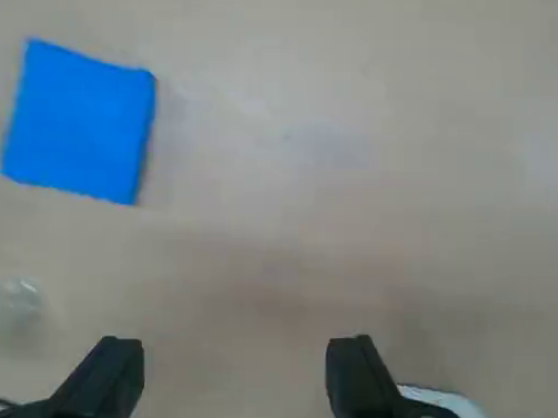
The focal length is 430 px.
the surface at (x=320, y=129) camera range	23.7 inches
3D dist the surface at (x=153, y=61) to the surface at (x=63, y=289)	13.9 inches
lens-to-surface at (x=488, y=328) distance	25.3 inches
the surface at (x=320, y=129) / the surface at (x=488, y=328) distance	15.2 inches
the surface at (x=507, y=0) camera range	23.1 inches
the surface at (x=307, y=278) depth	24.6 inches
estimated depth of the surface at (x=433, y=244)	24.6 inches
